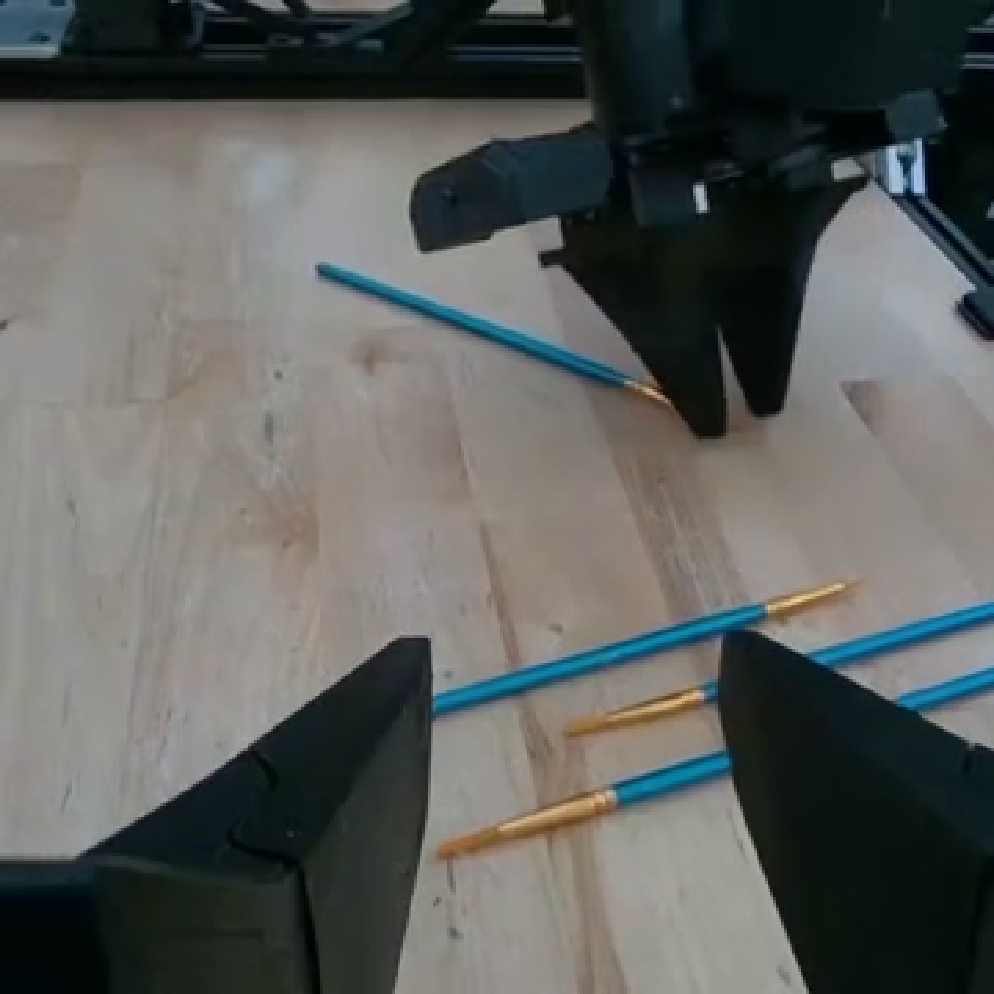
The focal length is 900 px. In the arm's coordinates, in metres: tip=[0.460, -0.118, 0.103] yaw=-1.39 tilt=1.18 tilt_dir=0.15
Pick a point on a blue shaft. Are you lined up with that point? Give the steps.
Blue shaft: at (705, 768)
Where the gripper would land if lowered straight down: (498, 977)
Error right in the image ≈ 0.049 m
Error up in the image ≈ 0.047 m
Image right, in the arm's axes = (cos(yaw), sin(yaw)) = (cos(-1.39), sin(-1.39)) = (0.180, -0.984)
Image up, in the arm's axes = (-sin(yaw), cos(yaw)) = (0.984, 0.180)
Move = error right × image right + error up × image up = 0.049 × (0.180, -0.984) + 0.047 × (0.984, 0.180) = (0.055, -0.040) m
Goal = tip + move = (0.460, -0.118) + (0.055, -0.040) = (0.515, -0.158) m
Length of the move = √(0.055² + (-0.040)²) = 0.068 m
Lined up (within 0.02 m)? 0.068 ≥ 0.02, so no
